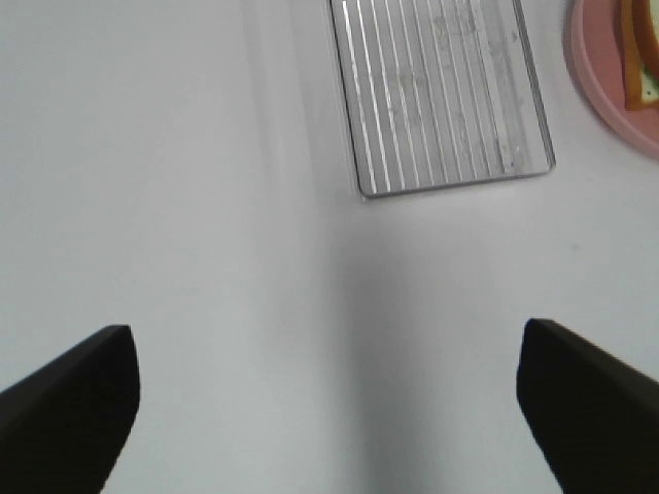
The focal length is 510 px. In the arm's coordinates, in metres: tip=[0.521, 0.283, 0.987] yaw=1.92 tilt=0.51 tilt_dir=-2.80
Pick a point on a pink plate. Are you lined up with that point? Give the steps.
Pink plate: pixel (595, 31)
Going straight down, the gripper lands at: (318, 317)
Error right in the image ≈ 0.218 m
Error up in the image ≈ 0.226 m
Image right, in the arm's axes = (cos(yaw), sin(yaw)) = (cos(1.92), sin(1.92)) = (-0.342, 0.940)
Image up, in the arm's axes = (-sin(yaw), cos(yaw)) = (-0.940, -0.342)
Move = error right × image right + error up × image up = 0.218 × (-0.342, 0.940) + 0.226 × (-0.940, -0.342) = (-0.287, 0.128) m
Goal = tip + move = (0.521, 0.283) + (-0.287, 0.128) = (0.234, 0.411) m
Length of the move = √((-0.287)² + 0.128²) = 0.314 m
Lined up (within 0.02 m)? 0.314 ≥ 0.02, so no
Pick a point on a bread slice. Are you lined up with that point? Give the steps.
Bread slice: pixel (642, 84)
Going straight down, the gripper lands at: (318, 317)
Error right in the image ≈ 0.238 m
Error up in the image ≈ 0.173 m
Image right, in the arm's axes = (cos(yaw), sin(yaw)) = (cos(1.92), sin(1.92)) = (-0.342, 0.940)
Image up, in the arm's axes = (-sin(yaw), cos(yaw)) = (-0.940, -0.342)
Move = error right × image right + error up × image up = 0.238 × (-0.342, 0.940) + 0.173 × (-0.940, -0.342) = (-0.244, 0.165) m
Goal = tip + move = (0.521, 0.283) + (-0.244, 0.165) = (0.277, 0.448) m
Length of the move = √((-0.244)² + 0.165²) = 0.295 m
Lined up (within 0.02 m)? 0.295 ≥ 0.02, so no
